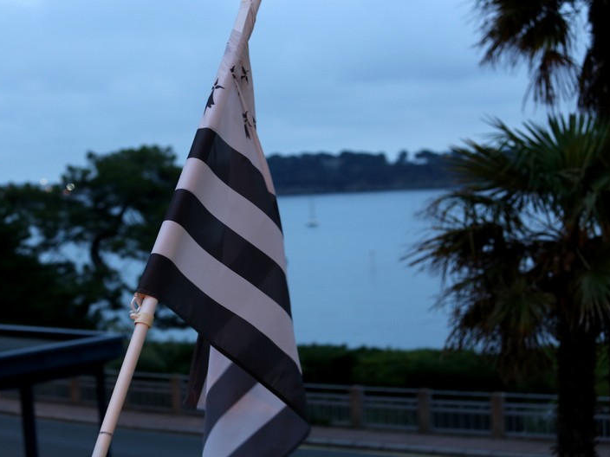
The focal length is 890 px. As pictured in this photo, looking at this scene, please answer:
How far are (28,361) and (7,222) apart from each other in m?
29.2

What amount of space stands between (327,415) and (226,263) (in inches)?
793

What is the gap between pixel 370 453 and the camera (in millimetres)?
19970

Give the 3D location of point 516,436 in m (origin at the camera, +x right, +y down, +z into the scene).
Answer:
(4.72, 4.65, 19.98)

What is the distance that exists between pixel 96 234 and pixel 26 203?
15.0 feet

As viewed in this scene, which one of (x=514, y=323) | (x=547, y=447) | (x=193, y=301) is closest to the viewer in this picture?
(x=193, y=301)

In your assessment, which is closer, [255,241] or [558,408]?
[255,241]

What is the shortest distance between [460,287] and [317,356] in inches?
709

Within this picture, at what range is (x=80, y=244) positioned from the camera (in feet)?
139

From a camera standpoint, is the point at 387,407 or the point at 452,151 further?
the point at 387,407

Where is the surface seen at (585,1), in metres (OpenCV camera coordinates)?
(3.26, -2.65, 10.47)

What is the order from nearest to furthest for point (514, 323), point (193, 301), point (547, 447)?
point (193, 301) → point (514, 323) → point (547, 447)

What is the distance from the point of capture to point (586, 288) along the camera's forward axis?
8.27m

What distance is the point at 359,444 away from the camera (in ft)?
67.4

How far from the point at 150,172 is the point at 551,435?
25.8 meters

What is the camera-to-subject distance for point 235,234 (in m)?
3.29

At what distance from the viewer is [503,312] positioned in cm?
855

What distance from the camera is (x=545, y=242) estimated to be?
357 inches

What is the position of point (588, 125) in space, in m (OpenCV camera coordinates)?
(2.89, -1.06, 9.15)

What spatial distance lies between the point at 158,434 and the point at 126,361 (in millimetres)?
21286

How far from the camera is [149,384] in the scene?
84.4 ft

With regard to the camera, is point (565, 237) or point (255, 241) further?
point (565, 237)

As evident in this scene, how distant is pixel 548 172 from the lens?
906 cm
